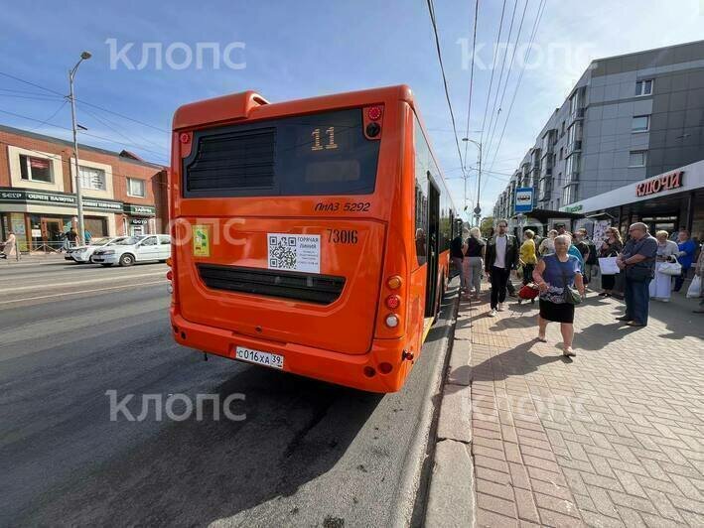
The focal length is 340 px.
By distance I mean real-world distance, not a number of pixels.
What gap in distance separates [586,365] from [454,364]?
1.77m

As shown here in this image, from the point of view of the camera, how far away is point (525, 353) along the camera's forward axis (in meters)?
4.98

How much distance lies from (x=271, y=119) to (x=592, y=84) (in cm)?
4451

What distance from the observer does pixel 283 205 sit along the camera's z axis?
10.3 feet

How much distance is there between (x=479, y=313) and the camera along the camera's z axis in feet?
24.5

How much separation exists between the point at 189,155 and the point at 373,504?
3659mm

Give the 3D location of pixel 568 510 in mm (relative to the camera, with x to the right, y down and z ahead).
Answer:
(1441, 1642, 2252)

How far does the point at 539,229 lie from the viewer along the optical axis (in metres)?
20.1

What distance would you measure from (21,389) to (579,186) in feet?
150

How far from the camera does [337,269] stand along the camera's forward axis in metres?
2.94

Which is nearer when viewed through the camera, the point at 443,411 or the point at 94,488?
the point at 94,488

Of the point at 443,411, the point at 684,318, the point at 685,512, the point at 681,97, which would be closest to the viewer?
the point at 685,512

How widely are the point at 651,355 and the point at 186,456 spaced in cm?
614

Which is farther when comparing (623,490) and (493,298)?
(493,298)

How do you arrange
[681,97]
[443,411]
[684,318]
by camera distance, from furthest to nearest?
[681,97], [684,318], [443,411]

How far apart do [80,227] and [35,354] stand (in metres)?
21.8

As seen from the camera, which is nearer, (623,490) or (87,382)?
(623,490)

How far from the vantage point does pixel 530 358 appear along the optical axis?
4.80 m

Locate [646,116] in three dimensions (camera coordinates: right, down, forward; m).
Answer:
(28.98, -14.49, 33.25)

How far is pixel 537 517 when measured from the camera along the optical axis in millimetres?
2205

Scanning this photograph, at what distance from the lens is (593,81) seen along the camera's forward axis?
35094 millimetres

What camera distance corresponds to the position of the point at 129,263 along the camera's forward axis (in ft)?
60.1

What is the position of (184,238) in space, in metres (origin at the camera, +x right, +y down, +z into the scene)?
(-1.85, -0.28, 3.73)
